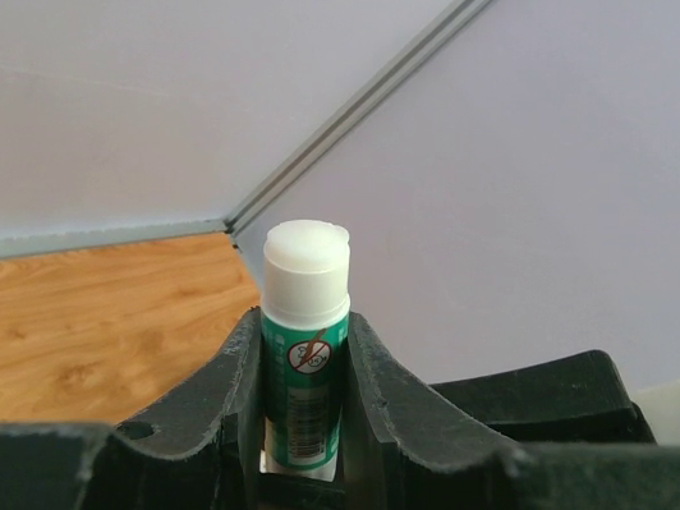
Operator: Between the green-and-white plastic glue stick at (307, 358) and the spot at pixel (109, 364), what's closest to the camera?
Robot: green-and-white plastic glue stick at (307, 358)
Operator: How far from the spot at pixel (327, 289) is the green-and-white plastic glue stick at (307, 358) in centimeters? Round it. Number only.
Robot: 2
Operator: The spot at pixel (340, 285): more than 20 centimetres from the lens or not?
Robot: No
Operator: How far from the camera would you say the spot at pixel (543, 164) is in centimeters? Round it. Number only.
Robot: 74
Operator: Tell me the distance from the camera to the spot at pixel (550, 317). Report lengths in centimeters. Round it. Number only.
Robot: 76
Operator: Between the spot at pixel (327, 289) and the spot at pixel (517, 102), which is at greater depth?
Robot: spot at pixel (517, 102)
